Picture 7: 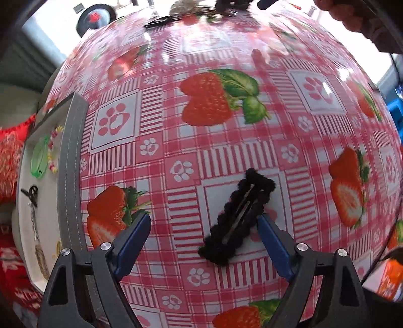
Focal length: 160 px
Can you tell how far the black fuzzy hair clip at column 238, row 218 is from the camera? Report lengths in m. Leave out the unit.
0.116

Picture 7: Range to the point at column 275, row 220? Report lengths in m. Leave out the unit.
0.114

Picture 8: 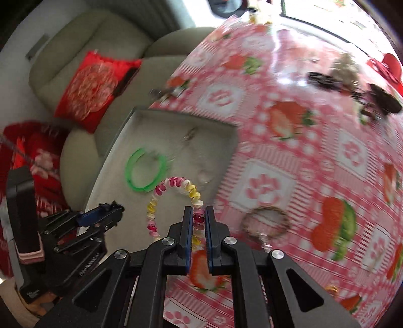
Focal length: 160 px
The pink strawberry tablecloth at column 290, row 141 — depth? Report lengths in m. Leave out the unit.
0.195

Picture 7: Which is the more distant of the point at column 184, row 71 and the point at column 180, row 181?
point at column 184, row 71

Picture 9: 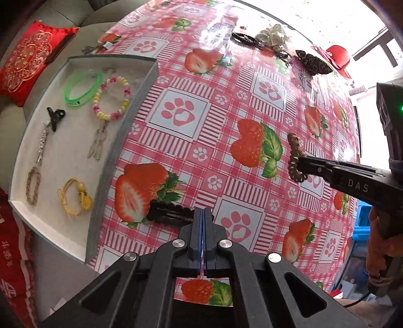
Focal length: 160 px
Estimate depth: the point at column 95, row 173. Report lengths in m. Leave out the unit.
0.166

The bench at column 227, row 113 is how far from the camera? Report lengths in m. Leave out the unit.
0.213

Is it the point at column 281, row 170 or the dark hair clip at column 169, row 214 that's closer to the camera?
dark hair clip at column 169, row 214

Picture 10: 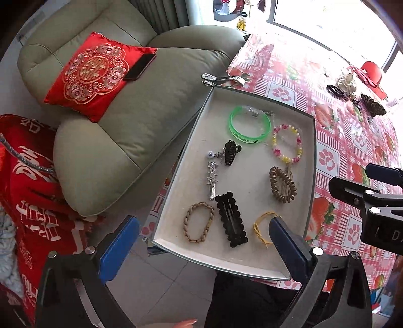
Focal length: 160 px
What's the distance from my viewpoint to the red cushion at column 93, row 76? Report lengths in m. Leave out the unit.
0.411

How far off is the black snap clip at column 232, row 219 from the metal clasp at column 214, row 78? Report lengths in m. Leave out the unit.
0.322

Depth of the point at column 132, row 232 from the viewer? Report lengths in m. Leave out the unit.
0.093

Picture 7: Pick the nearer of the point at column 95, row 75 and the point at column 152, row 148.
point at column 152, row 148

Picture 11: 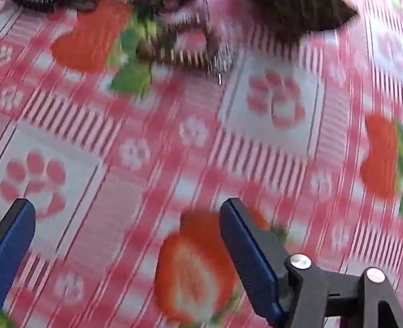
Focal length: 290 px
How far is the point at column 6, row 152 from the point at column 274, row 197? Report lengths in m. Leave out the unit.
0.181

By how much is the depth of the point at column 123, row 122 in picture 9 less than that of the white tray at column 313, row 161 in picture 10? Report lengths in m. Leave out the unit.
0.047

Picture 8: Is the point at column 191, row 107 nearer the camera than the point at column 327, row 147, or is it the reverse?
point at column 327, row 147

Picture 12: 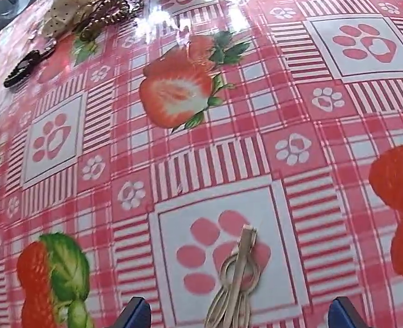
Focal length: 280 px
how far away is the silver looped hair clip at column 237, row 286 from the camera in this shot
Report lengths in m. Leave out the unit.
0.124

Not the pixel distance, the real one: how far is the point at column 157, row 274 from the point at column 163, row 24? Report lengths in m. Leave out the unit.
0.206

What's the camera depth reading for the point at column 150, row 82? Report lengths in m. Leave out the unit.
0.199

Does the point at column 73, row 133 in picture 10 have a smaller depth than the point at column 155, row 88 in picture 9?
No.

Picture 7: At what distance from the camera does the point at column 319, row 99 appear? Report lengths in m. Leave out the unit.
0.131

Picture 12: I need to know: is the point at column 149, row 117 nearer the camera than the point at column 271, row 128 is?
No.

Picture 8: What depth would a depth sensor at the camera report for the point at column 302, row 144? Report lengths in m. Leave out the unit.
0.187

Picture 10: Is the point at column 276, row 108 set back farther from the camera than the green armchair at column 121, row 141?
No.

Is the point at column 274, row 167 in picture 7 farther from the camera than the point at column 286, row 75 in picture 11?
No.

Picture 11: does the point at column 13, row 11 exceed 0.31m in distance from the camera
No.

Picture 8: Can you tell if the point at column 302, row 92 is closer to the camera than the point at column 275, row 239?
No.

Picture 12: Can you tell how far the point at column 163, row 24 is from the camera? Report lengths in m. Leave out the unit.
0.228

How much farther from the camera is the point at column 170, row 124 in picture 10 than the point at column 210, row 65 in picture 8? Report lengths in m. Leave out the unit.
0.139

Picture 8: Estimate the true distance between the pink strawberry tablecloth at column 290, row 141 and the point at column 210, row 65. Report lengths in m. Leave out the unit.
0.251

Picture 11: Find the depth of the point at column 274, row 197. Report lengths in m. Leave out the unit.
0.189

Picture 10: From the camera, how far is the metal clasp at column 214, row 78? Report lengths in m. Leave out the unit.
0.333

